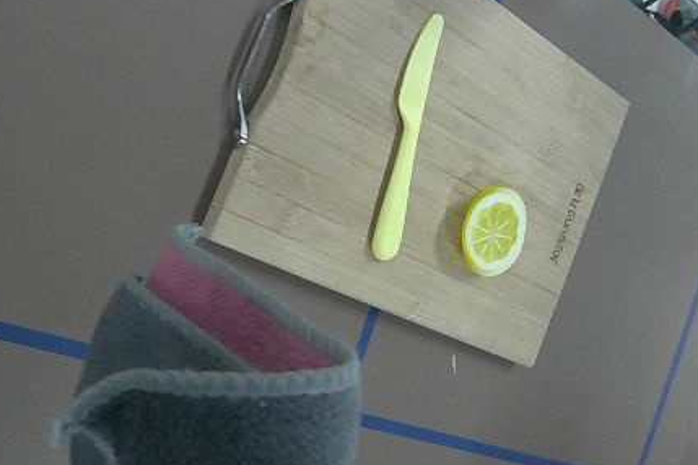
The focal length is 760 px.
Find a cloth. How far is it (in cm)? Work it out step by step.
Position in the image: (210, 428)
Edge pixels: (75, 400), (358, 400)
Apparent size = 358 - 75 = 283 px
Actual size ≈ 6.3 cm
Distance = focal length * actual size / apparent size = 760 * 6.3 / 283 = 16.9 cm
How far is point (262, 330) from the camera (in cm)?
16.9
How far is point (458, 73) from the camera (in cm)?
54.2
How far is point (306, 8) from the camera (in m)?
0.474
